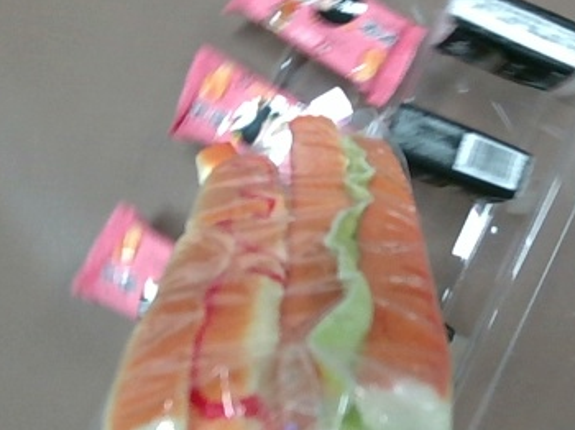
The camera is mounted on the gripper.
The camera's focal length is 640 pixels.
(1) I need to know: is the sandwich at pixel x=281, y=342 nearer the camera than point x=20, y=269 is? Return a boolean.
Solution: True
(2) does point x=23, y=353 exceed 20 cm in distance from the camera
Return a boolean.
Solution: True
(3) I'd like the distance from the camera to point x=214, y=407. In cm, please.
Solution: About 9.3 cm.
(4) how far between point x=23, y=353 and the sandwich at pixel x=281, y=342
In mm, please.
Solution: About 416 mm.
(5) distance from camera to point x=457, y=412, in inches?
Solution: About 17.6 in.
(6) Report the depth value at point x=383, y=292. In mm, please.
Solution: About 109 mm.
